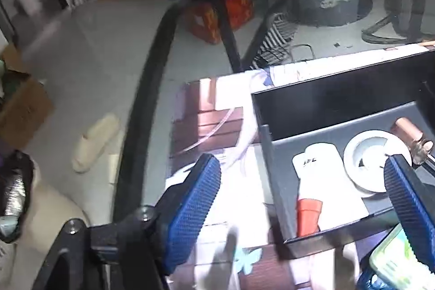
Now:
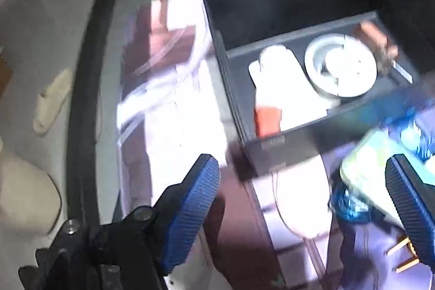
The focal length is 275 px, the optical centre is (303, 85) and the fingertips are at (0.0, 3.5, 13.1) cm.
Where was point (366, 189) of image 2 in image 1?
[392, 276]
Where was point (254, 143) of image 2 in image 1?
[295, 239]
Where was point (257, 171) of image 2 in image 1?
[296, 254]
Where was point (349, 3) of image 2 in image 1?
[388, 96]
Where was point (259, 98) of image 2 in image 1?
[302, 192]
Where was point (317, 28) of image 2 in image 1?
[358, 122]
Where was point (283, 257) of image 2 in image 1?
out of view
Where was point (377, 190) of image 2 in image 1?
[401, 278]
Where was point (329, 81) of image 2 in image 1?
[366, 176]
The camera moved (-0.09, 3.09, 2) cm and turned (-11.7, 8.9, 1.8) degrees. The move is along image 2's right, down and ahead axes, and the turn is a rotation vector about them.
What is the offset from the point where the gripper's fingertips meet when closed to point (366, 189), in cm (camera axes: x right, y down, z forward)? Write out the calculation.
Same point in image 1: (392, 276)
Lens distortion: too large to triangulate
Depth ~ 15.6 cm
Right of the camera ~ 3.9 cm
Down from the camera ~ 6.4 cm
From the fingertips = (right, down, depth) - fingertips = (3.9, 6.4, 15.6) - (0.0, 3.5, 13.1) = (3.9, 2.9, 2.5) cm
Between the fingers? no
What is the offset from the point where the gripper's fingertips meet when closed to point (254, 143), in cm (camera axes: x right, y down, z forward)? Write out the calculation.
Same point in image 1: (295, 239)
Lens distortion: too large to triangulate
Depth ~ 12.8 cm
Right of the camera = (x - centre x) * depth / focal length = (254 - 303) * 12.8 / 275 = -2.3 cm
Down from the camera = (y - centre y) * depth / focal length = (143 - 85) * 12.8 / 275 = 2.7 cm
From the fingertips = (right, down, depth) - fingertips = (-2.3, 2.7, 12.8) - (0.0, 3.5, 13.1) = (-2.3, -0.8, -0.3) cm
Between the fingers? maybe
